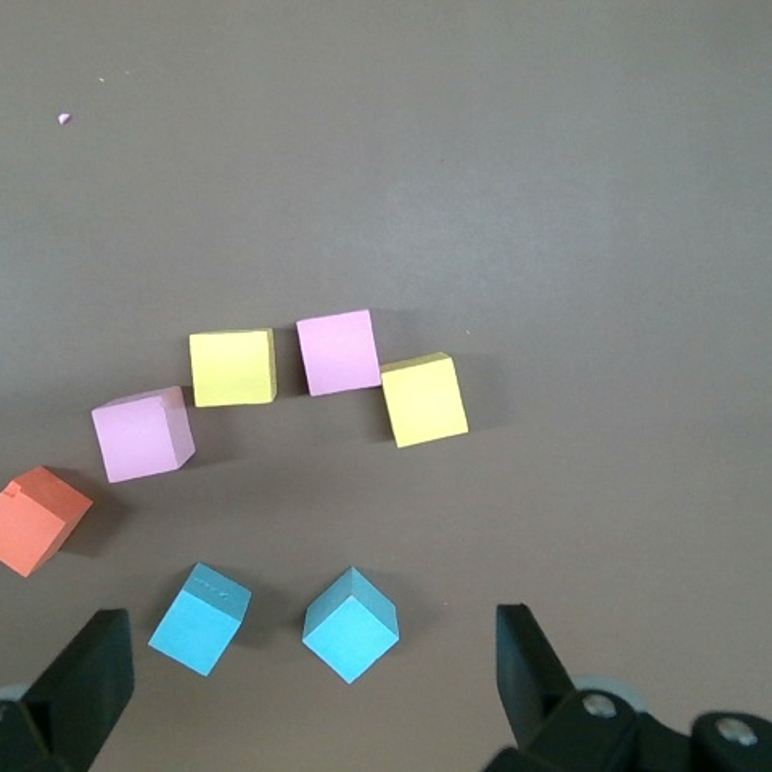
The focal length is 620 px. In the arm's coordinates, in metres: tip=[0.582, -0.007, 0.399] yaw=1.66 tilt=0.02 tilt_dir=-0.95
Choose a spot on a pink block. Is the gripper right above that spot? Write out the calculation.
Pink block: at (143, 430)
Going straight down, the gripper lands at: (347, 398)
Gap right in the image ≈ -0.165 m
Gap up in the image ≈ -0.015 m
Image right, in the arm's axes = (cos(yaw), sin(yaw)) = (cos(1.66), sin(1.66)) = (-0.089, 0.996)
Image up, in the arm's axes = (-sin(yaw), cos(yaw)) = (-0.996, -0.089)
Move = gap right * image right + gap up * image up = -0.165 * (-0.089, 0.996) + (-0.015) * (-0.996, -0.089) = (0.030, -0.163) m
New position = tip + move = (0.582, -0.007) + (0.030, -0.163) = (0.612, -0.170) m
Length of the move = sqrt(0.030^2 + (-0.163)^2) = 0.166 m
Lined up (within 0.02 m)? 0.166 >= 0.02, so no
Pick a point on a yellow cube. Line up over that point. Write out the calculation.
Yellow cube: at (422, 386)
Going straight down, the gripper lands at: (347, 398)
Gap right in the image ≈ 0.062 m
Gap up in the image ≈ 0.017 m
Image right, in the arm's axes = (cos(yaw), sin(yaw)) = (cos(1.66), sin(1.66)) = (-0.089, 0.996)
Image up, in the arm's axes = (-sin(yaw), cos(yaw)) = (-0.996, -0.089)
Move = gap right * image right + gap up * image up = 0.062 * (-0.089, 0.996) + 0.017 * (-0.996, -0.089) = (-0.022, 0.060) m
New position = tip + move = (0.582, -0.007) + (-0.022, 0.060) = (0.560, 0.053) m
Length of the move = sqrt((-0.022)^2 + 0.060^2) = 0.064 m
Lined up before moving (within 0.02 m)? 0.064 >= 0.02, so no
